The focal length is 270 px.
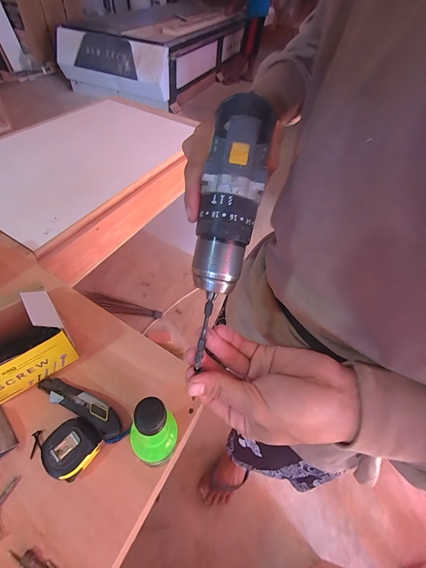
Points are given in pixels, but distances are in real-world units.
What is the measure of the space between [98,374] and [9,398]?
13.4 centimetres

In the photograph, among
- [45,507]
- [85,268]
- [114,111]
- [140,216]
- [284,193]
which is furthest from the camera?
[114,111]

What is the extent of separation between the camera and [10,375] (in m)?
0.388

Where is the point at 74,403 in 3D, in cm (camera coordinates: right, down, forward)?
(-21.9, 18.2, 42.6)

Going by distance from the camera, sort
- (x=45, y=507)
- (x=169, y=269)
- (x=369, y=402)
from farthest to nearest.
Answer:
1. (x=169, y=269)
2. (x=45, y=507)
3. (x=369, y=402)

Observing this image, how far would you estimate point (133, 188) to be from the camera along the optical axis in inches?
32.13

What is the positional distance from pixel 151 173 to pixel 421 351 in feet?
2.732

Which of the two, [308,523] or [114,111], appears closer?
[308,523]

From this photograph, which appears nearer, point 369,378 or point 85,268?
point 369,378

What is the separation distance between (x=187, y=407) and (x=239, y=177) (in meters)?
0.387

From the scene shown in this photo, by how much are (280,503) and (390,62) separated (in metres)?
1.288

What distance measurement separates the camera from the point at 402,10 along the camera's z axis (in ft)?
0.517

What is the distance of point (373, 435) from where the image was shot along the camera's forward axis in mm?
219

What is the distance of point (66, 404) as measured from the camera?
424mm

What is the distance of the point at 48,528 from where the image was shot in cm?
35.3

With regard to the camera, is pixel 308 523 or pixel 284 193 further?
pixel 308 523

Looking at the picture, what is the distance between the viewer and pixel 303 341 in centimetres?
33.7

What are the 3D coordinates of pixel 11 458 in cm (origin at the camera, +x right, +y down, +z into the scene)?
(-28.6, 24.4, 38.7)

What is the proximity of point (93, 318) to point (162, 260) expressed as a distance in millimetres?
1177

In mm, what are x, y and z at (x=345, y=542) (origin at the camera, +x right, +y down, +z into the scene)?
(433, 848, 1020)

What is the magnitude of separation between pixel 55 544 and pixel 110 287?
1.259 meters

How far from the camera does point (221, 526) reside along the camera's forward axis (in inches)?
39.55

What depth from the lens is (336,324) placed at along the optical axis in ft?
0.893
